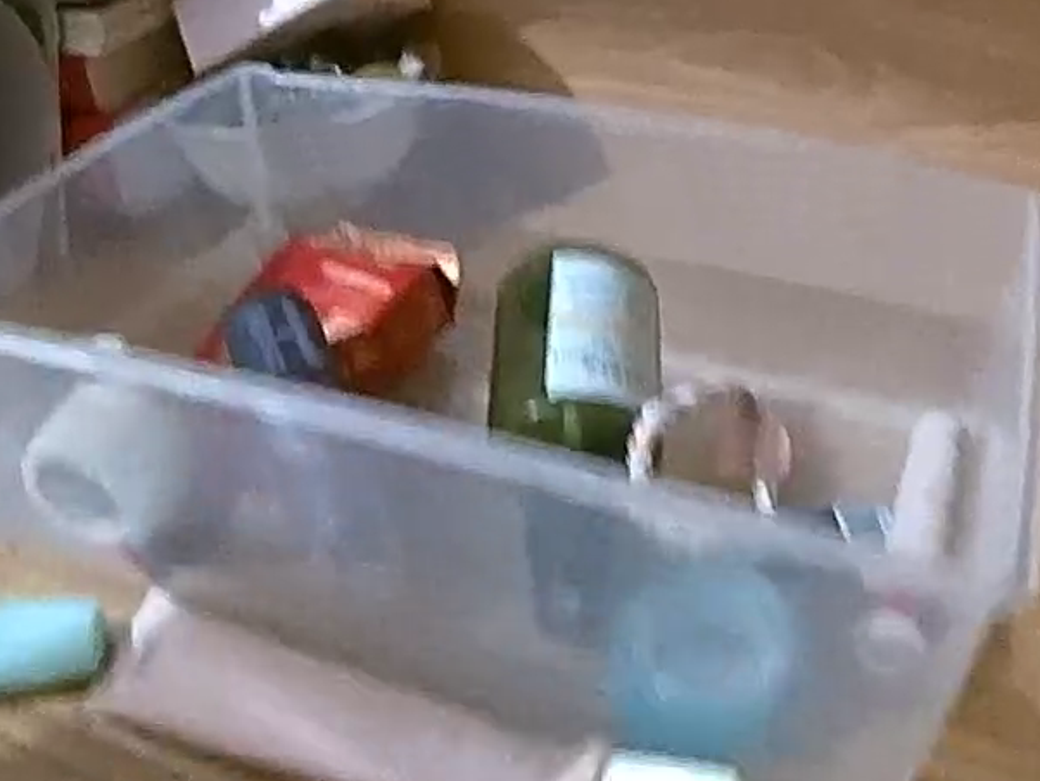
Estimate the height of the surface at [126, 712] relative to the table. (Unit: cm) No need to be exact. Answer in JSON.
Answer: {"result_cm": 0}
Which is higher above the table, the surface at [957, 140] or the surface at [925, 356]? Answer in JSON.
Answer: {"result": "surface at [957, 140]"}
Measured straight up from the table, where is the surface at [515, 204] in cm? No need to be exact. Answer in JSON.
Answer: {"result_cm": 4}
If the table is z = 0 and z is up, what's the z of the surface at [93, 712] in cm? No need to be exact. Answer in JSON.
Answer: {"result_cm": 0}
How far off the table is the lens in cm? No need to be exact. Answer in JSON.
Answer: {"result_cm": 18}
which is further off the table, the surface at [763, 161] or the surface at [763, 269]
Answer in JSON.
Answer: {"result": "surface at [763, 161]"}
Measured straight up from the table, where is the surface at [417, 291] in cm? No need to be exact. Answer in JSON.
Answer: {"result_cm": 3}
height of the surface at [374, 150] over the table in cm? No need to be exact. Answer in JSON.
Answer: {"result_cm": 5}
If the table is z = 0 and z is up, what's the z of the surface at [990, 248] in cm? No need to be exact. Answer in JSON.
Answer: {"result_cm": 6}
